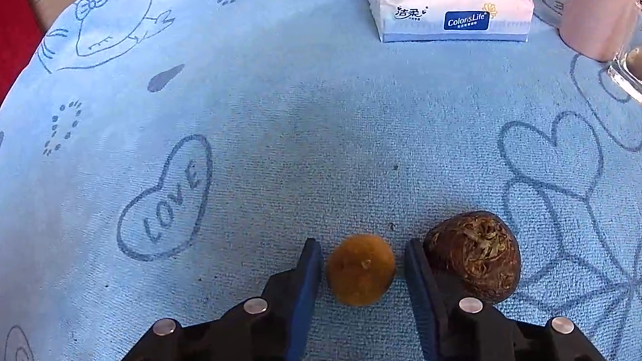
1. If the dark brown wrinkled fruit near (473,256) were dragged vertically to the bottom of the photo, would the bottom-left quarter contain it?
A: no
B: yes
A
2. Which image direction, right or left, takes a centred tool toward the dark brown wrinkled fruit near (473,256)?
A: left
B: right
B
